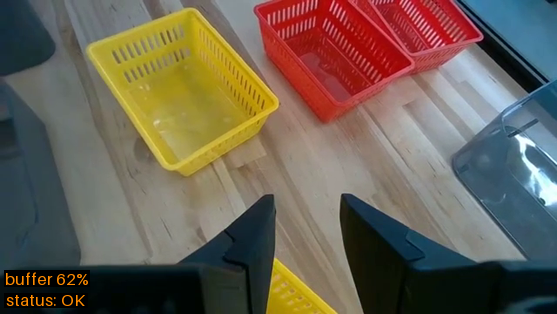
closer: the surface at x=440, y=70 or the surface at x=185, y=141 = surface at x=185, y=141
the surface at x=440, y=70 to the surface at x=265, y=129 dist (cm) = 26
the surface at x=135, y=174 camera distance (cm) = 27
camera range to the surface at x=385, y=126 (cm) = 33
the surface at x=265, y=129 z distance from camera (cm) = 31
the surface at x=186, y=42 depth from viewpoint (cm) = 31
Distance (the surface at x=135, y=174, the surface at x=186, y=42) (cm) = 15
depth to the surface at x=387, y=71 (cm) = 32
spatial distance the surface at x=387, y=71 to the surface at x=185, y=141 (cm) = 24
